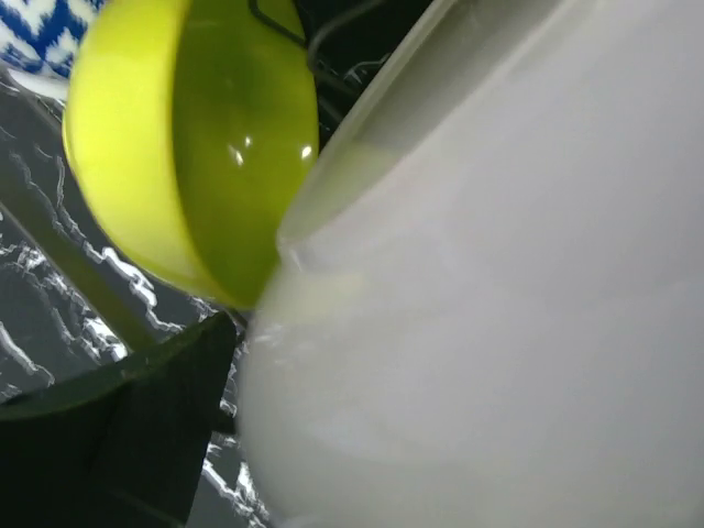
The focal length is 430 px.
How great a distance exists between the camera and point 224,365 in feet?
0.462

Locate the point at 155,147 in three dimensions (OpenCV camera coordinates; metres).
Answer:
(-0.047, -0.029, 0.101)

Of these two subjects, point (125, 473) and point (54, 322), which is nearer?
point (125, 473)

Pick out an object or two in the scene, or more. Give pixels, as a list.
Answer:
- lime-green bowl (188,144)

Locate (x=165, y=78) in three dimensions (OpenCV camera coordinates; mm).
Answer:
(-43, -43, 97)

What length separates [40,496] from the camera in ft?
0.201

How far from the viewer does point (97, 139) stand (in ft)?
0.348

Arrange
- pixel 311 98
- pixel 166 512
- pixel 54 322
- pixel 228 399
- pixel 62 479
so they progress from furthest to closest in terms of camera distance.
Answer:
pixel 54 322
pixel 228 399
pixel 311 98
pixel 166 512
pixel 62 479

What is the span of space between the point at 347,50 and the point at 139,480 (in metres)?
0.195

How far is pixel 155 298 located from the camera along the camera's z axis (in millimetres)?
283

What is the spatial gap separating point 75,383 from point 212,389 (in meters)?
0.048

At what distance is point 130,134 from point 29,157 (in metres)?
0.260

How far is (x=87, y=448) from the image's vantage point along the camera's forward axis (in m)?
0.069

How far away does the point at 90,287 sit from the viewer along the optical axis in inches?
11.83

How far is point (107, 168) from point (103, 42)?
3.0 centimetres

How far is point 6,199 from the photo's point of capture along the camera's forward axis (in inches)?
12.22

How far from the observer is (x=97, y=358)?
31.4 cm

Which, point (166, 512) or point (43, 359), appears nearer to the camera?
point (166, 512)
